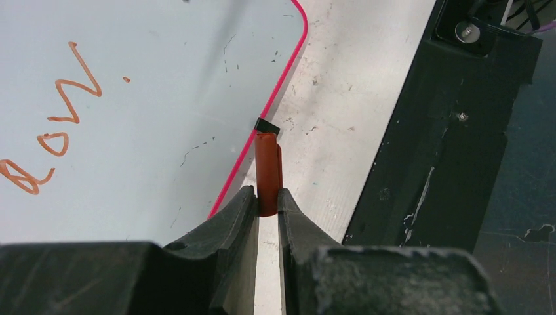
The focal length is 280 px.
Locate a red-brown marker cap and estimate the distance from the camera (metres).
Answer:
(268, 164), 0.139 metres

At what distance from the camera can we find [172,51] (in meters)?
0.239

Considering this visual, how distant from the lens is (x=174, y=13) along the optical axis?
0.775ft

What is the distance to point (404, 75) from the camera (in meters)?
0.339

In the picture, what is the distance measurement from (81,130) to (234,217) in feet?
0.557

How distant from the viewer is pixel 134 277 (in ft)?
0.106

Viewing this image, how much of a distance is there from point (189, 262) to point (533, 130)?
422 mm

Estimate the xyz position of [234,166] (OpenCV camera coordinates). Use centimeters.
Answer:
(-4.3, 0.5, 28.9)

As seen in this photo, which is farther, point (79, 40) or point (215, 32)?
point (215, 32)

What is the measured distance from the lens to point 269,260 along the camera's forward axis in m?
0.306

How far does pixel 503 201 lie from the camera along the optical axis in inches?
12.27

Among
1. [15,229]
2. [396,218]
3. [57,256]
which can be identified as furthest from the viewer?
[396,218]

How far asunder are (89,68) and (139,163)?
0.255 feet

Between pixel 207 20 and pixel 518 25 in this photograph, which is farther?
pixel 518 25

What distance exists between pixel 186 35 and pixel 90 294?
0.254 meters

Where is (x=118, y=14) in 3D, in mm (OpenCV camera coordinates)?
(-116, -108, 206)

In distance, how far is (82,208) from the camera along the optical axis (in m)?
0.209

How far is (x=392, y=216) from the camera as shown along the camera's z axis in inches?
12.27
